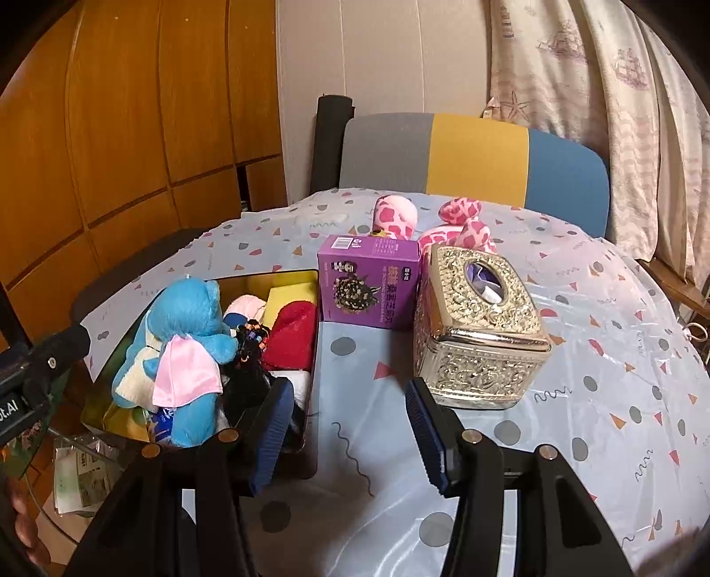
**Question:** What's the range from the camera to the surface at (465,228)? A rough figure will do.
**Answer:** 33 centimetres or so.

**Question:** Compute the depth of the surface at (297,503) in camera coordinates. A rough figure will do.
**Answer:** Maybe 18 centimetres.

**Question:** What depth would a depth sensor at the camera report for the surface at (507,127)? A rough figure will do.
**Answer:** Its depth is about 71 centimetres.

